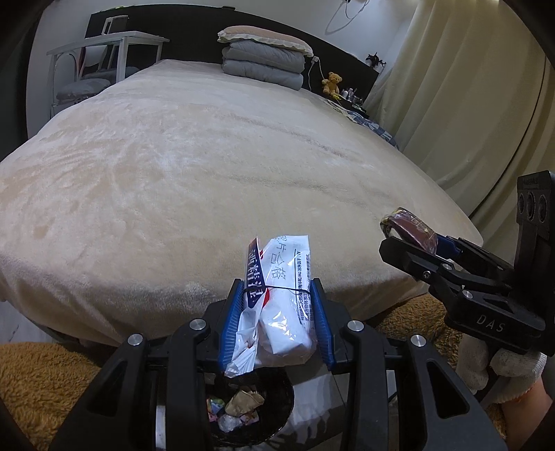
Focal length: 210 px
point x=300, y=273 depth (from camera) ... 11.4 cm
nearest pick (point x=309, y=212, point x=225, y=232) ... point x=225, y=232
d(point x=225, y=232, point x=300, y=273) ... 10.0 cm
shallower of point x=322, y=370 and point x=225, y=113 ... point x=225, y=113
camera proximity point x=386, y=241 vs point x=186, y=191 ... point x=386, y=241
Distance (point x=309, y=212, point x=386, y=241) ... 13.7 cm
